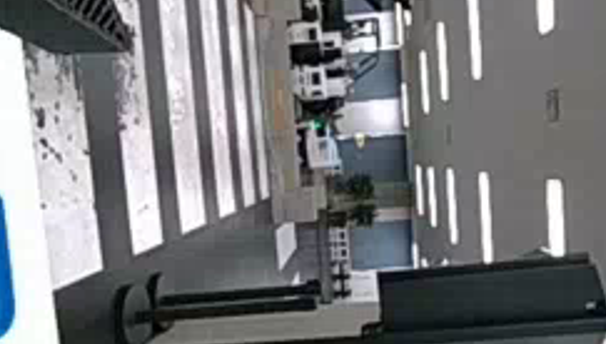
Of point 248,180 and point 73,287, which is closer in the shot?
point 73,287

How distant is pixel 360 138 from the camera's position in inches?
433.95

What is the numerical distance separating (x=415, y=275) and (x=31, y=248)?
53.30 inches

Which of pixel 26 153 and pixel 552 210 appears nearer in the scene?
pixel 26 153

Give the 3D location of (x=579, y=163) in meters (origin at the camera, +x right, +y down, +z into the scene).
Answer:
(1.979, -0.062, 3.778)

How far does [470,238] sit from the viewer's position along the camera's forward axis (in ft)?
23.315

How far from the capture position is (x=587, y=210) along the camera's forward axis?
12.052ft

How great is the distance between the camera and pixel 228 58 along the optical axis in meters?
5.112

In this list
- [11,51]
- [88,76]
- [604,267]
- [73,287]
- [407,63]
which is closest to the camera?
[11,51]

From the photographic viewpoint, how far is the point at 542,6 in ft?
13.901

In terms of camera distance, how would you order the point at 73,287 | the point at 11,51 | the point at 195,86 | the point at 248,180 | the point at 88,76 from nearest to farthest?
the point at 11,51
the point at 73,287
the point at 88,76
the point at 195,86
the point at 248,180

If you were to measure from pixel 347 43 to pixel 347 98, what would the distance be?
1071mm

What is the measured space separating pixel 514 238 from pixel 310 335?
3.357 metres

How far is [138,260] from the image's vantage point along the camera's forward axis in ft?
8.962

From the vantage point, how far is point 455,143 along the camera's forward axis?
810.1 centimetres

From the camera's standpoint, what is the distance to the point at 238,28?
570.2 cm

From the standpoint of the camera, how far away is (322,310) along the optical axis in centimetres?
300.9

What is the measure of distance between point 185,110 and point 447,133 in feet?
18.186

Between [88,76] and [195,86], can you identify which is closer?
[88,76]

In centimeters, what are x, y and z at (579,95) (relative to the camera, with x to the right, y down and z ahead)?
(194.8, -53.5, 374.6)

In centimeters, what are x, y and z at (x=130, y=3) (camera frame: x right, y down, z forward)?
(-90.0, -88.1, 292.8)

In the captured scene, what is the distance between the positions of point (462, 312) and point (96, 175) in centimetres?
163.7

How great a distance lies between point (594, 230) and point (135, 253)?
294.6 cm
